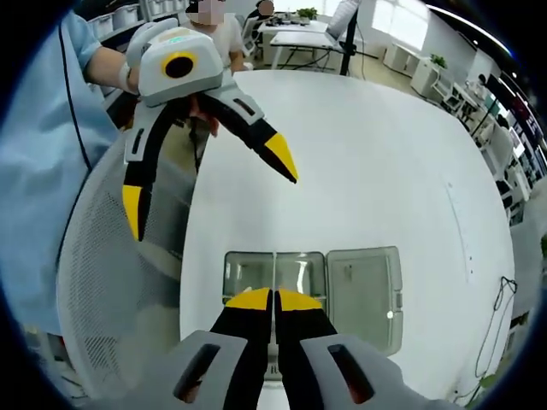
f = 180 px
[request] Camera distance of the box at x=359, y=289?
(A) 8.8 centimetres
(B) 19.9 centimetres
(C) 5.9 centimetres
(D) 13.2 centimetres
[reply] B
[request] How far does point x=250, y=133 lie from the point of view of this shot?
(A) 25.5 centimetres
(B) 15.5 centimetres
[reply] B
[request] Camera distance of point x=166, y=85?
(A) 16.1 centimetres
(B) 10.5 centimetres
[reply] B
